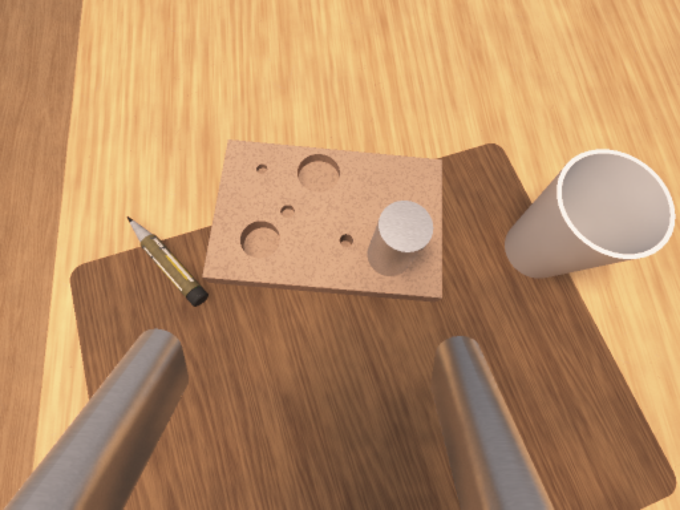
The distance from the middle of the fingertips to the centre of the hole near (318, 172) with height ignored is 16.1 cm.
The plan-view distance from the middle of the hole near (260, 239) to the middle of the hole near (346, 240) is 6.9 cm.
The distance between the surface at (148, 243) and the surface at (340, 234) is 15.4 cm.
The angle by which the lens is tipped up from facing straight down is 17 degrees.
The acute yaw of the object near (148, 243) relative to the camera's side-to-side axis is 46 degrees.
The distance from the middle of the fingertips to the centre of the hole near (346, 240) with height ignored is 10.3 cm.
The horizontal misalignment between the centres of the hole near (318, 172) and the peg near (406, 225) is 9.3 cm.
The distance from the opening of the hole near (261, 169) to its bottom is 0.7 cm.
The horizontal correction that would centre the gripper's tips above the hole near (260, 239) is 11.1 cm.
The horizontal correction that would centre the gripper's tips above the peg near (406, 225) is 10.6 cm.
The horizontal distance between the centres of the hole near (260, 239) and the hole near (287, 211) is 3.2 cm.
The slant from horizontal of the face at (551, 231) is 83 degrees.
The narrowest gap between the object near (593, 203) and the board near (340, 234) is 5.8 cm.
